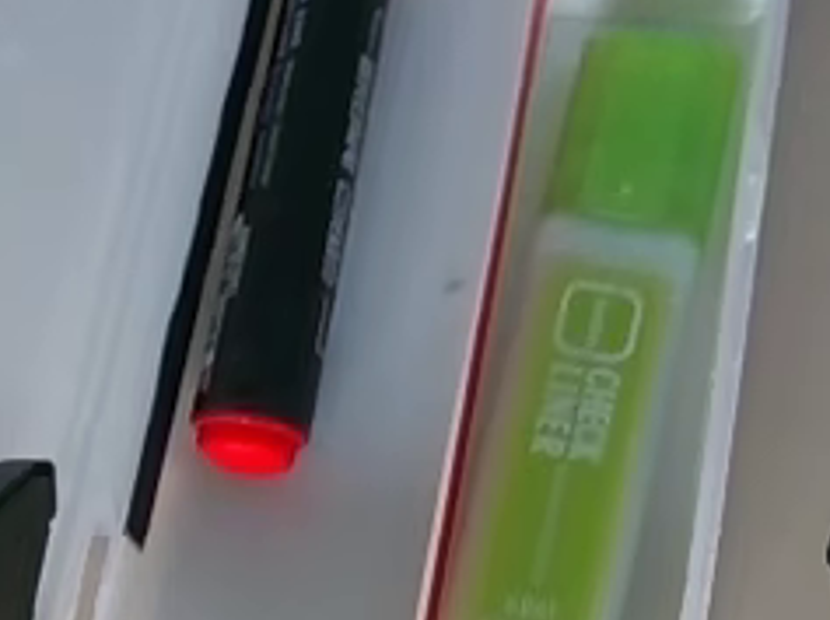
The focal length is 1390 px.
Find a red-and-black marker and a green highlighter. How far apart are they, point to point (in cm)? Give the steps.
Red-and-black marker: at (292, 218), depth ≈ 21.7 cm
Green highlighter: at (649, 138), depth ≈ 21.2 cm
Gap in the image plane ≈ 5.6 cm
Depth gap = 21.7 − 21.2 = 0.5 cm
Distance = √(gap in the image plane² + depth gap²) = √(5.6² + 0.5²) = 5.6 cm
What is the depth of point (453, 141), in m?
0.230
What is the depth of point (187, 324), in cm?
22.1
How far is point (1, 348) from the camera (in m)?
0.198
